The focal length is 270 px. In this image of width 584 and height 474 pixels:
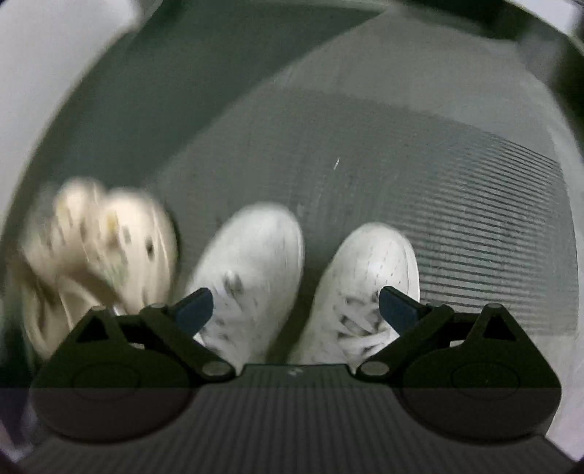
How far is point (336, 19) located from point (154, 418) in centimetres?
69.1

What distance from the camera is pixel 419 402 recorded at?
4.5 cm

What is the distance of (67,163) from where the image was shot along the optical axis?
1.255ft

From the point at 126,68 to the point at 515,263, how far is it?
842 mm

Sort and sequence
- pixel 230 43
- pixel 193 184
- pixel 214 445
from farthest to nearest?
pixel 230 43
pixel 193 184
pixel 214 445

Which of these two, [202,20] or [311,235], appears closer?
[311,235]

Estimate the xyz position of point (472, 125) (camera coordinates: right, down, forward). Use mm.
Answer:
(291, -175, 359)

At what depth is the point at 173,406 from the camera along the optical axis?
45 mm

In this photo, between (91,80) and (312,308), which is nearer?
(312,308)

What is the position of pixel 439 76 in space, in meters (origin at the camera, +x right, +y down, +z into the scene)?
(0.268, -0.289, 0.401)

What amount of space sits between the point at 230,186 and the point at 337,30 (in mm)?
422

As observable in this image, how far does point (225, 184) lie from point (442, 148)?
0.310 metres

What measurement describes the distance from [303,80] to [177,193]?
0.270 metres

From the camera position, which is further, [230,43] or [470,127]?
[230,43]

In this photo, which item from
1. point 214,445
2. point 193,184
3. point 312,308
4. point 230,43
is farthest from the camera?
point 230,43

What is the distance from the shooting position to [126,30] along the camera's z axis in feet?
1.556

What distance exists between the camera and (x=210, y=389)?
0.051 m

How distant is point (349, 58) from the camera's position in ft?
1.378

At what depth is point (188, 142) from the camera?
369 millimetres

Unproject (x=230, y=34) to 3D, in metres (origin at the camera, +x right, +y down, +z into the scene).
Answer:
(-0.146, -0.433, 0.473)

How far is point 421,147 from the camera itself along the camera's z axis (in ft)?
1.134

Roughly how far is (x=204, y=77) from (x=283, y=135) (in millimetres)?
221

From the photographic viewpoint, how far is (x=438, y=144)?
347mm
